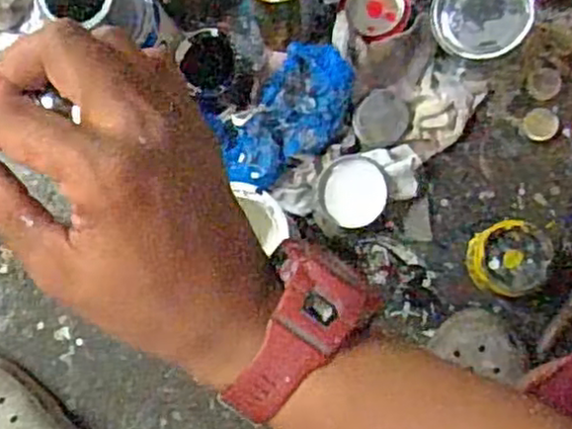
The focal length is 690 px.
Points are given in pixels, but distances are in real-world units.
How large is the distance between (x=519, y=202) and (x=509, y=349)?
0.550 feet

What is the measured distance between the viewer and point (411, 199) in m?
0.785

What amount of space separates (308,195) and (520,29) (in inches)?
10.70

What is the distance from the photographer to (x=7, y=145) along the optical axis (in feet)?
0.831

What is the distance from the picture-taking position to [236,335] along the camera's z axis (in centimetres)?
28.1

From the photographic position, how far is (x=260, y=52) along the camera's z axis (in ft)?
2.716

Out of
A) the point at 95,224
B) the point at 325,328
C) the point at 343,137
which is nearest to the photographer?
the point at 95,224

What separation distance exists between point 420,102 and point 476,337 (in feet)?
0.859

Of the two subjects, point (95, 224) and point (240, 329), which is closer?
point (95, 224)

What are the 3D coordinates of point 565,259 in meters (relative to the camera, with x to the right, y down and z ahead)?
(0.300, 0.050, 0.755)

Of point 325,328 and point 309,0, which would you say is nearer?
point 325,328

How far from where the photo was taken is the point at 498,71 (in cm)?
80.0

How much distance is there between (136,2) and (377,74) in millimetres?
275

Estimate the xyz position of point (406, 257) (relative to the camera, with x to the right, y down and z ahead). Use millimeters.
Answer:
(134, 49, 777)

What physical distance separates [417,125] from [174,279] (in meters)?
0.550

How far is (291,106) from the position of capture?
0.752 m

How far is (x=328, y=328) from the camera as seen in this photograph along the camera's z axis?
279 millimetres

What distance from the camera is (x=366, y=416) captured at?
0.903 feet

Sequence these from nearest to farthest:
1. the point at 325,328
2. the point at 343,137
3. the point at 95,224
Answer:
the point at 95,224 < the point at 325,328 < the point at 343,137

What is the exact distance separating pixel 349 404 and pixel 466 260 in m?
0.518

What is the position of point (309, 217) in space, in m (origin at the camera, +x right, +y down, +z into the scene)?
(0.026, 0.005, 0.794)

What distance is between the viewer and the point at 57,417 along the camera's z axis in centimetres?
76.2
